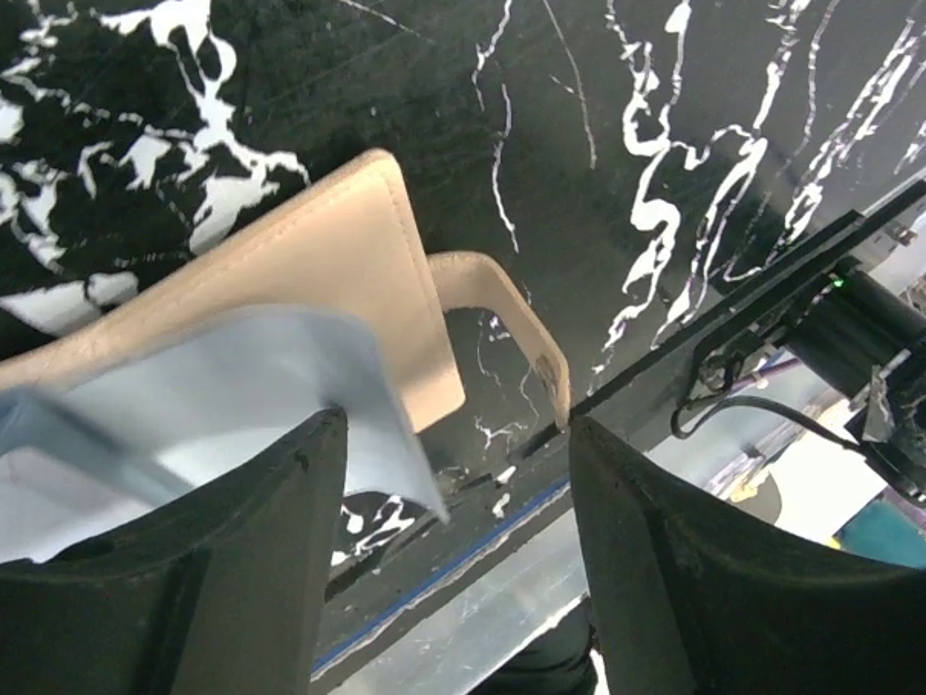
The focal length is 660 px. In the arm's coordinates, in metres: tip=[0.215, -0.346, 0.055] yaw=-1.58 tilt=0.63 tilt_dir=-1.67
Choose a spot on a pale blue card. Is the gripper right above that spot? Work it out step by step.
Pale blue card: pixel (241, 385)
Where the gripper would land: (392, 349)
Offset right in the image: about -0.036 m
Offset up in the image: about 0.016 m (measured parallel to the ground, though from here the point appears below the landing spot)
Image right, in the arm's axes = (cos(yaw), sin(yaw)) = (cos(-1.58), sin(-1.58)) = (-0.009, -1.000)
Image up, in the arm's axes = (-sin(yaw), cos(yaw)) = (1.000, -0.009)
Move = offset right * image right + offset up * image up = -0.036 * (-0.009, -1.000) + 0.016 * (1.000, -0.009) = (0.016, 0.036) m
Target = tip + move = (0.215, -0.346) + (0.016, 0.036) = (0.231, -0.310) m
Distance to move = sqrt(0.016^2 + 0.036^2) = 0.039 m
Lined up (within 0.02 m)? 0.039 >= 0.02, so no
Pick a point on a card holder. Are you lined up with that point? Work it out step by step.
Card holder: pixel (317, 254)
Where the gripper would land: (392, 349)
Offset right in the image: about -0.013 m
Offset up in the image: about 0.039 m
Image right, in the arm's axes = (cos(yaw), sin(yaw)) = (cos(-1.58), sin(-1.58)) = (-0.009, -1.000)
Image up, in the arm's axes = (-sin(yaw), cos(yaw)) = (1.000, -0.009)
Move = offset right * image right + offset up * image up = -0.013 * (-0.009, -1.000) + 0.039 * (1.000, -0.009) = (0.039, 0.013) m
Target = tip + move = (0.215, -0.346) + (0.039, 0.013) = (0.254, -0.333) m
Distance to move = sqrt(0.039^2 + 0.013^2) = 0.041 m
Lined up (within 0.02 m)? 0.041 >= 0.02, so no
